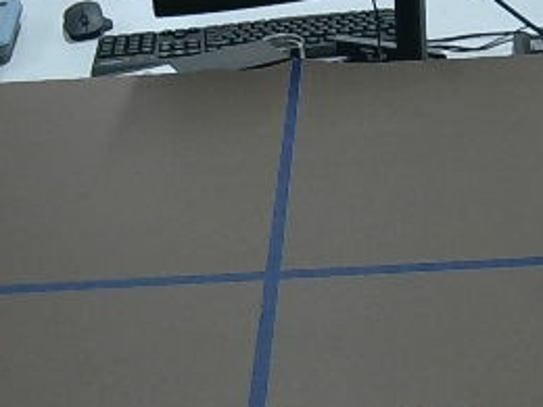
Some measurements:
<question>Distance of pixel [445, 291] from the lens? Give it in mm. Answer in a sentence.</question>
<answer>The z-distance from the camera to pixel [445, 291] is 634 mm.</answer>
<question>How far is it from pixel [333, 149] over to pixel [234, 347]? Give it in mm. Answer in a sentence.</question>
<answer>Pixel [333, 149] and pixel [234, 347] are 282 mm apart.</answer>
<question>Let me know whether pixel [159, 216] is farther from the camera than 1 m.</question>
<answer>No</answer>
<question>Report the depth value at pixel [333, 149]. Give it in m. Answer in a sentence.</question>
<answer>The distance from the camera to pixel [333, 149] is 0.836 m.</answer>
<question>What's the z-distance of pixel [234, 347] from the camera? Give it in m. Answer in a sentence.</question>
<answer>In this image, the depth of pixel [234, 347] is roughly 0.602 m.</answer>
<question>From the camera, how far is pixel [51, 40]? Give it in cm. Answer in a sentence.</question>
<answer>Pixel [51, 40] appears at a camera distance of 139.9 cm.</answer>
